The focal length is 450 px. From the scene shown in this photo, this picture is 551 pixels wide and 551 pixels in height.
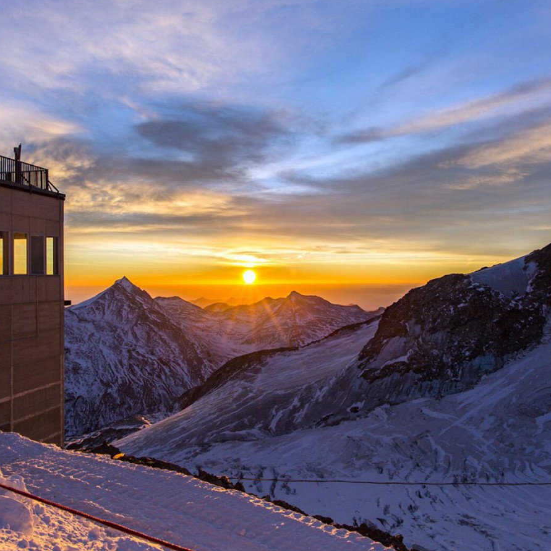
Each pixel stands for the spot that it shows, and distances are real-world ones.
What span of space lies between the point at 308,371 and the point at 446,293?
17.6m

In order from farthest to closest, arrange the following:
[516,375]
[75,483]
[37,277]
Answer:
[516,375]
[37,277]
[75,483]

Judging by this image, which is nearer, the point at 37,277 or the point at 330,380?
the point at 37,277

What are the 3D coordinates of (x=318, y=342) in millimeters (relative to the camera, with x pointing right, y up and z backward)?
(6172, -9663, -64238)

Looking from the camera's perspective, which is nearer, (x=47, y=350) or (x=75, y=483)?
(x=75, y=483)

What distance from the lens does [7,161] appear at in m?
18.7

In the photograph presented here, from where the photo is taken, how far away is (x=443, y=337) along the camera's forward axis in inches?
1580

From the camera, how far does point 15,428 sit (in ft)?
61.0

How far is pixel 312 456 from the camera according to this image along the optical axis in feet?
98.0

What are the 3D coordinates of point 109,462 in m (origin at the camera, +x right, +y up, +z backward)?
(-4.28, -4.81, -11.48)

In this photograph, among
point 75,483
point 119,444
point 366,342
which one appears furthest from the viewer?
point 366,342

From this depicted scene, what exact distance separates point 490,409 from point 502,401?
1.09 m

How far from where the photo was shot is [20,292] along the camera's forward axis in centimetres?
1865

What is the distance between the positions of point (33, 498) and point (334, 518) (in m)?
15.8

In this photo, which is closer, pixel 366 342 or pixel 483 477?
pixel 483 477

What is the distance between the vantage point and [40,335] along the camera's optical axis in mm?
19791

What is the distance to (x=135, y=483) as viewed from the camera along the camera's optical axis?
10290 millimetres

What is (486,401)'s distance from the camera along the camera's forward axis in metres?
32.2

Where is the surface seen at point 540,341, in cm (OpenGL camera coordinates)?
(2124, -527, -3567)

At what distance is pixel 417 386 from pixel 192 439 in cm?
1963

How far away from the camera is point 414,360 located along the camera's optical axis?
39661mm

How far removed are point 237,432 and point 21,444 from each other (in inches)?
1075

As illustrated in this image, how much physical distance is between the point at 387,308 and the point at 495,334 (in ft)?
43.7
